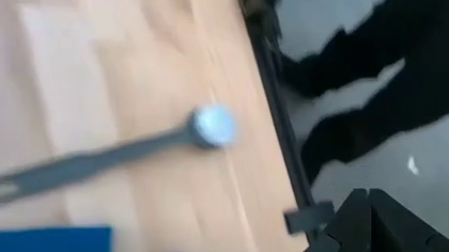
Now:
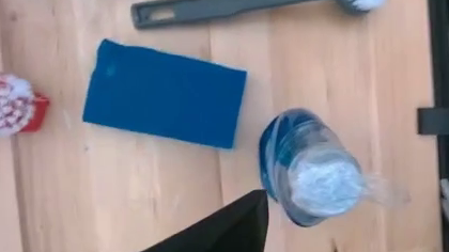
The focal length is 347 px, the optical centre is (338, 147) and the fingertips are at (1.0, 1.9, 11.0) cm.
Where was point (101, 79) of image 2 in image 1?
out of view
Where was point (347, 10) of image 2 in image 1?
[204, 147]
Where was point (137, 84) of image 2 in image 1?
out of view
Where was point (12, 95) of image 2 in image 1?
out of view
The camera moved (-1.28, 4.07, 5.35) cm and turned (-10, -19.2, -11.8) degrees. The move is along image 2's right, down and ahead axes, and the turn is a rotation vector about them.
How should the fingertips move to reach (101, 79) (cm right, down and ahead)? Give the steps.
Same point in image 1: out of view, so can't triangulate
Depth ≈ 24.5 cm
Right of the camera ≈ -17.0 cm
Down from the camera ≈ -4.9 cm
Offset = (right, down, depth) - fingertips = (-17.0, -4.9, 24.5) - (1.0, 1.9, 11.0) = (-18.0, -6.8, 13.5) cm
Between the fingers? no
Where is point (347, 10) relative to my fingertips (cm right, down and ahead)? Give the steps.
Same point in image 1: (204, 147)
Lens distortion: small
Corrected for the turn = (204, 147) rotated by (10, 19.2, 11.8) degrees = (333, 73)
Disparity in y = 73 - 10 = 63 px
Pixels from centre = 73 - 147 = -74 px
Depth = (focal length * move down - pixels from centre * move ahead) / disparity = (347 * 4.07 - (-74) * 5.35) / 63 = (1412.29 - (-395.9)) / 63 = 1808.19 / 63 = 28.7 cm
Right of the camera = (x - centre x) * depth / focal length = (347 - 338) * 28.7 / 347 = 0.7 cm
Down from the camera = (y - centre y) * depth / focal length = (10 - 147) * 28.7 / 347 = -11.3 cm
Offset = (right, down, depth) - fingertips = (0.7, -11.3, 28.7) - (1.0, 1.9, 11.0) = (-0.3, -13.2, 17.7) cm
Between the fingers? no
